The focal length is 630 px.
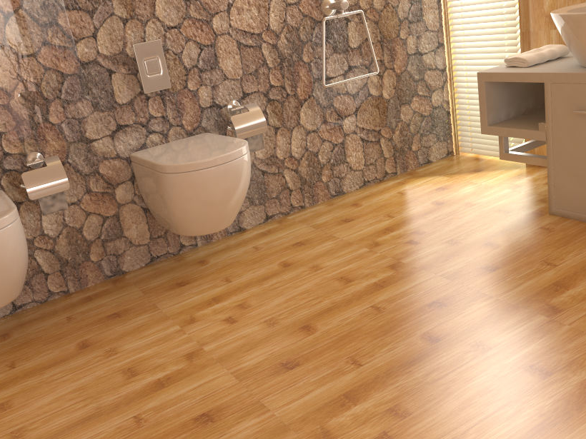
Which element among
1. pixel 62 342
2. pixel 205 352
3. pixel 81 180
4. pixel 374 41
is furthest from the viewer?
pixel 374 41

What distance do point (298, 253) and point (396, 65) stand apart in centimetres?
123

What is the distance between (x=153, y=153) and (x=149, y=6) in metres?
0.60

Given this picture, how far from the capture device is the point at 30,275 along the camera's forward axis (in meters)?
2.51

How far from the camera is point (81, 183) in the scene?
2.54 m

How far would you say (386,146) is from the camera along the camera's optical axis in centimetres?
334

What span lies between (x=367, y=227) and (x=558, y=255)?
819 mm

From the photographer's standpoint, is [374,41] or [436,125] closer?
[374,41]

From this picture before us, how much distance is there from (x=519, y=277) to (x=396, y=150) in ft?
4.53

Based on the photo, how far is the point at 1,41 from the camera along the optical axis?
2288 millimetres

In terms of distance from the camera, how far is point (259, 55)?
2849 mm

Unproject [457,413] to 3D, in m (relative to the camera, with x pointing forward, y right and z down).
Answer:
(1.54, 0.39, 0.47)

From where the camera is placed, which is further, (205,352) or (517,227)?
(517,227)

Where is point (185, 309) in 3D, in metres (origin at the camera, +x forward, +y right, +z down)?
(2.32, -0.40, 0.33)

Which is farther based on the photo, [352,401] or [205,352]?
[205,352]

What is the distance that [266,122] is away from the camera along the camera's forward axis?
9.64 ft

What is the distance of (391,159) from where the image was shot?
133 inches

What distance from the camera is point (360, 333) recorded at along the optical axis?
1.96m

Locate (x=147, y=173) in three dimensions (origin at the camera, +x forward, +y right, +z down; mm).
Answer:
(2477, -573, -180)

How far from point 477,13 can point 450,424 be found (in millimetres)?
2362

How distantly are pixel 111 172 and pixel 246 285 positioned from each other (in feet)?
2.46

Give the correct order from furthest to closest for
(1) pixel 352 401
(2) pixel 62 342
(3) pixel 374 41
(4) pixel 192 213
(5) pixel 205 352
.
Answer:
(3) pixel 374 41
(4) pixel 192 213
(2) pixel 62 342
(5) pixel 205 352
(1) pixel 352 401

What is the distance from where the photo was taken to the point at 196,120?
275cm
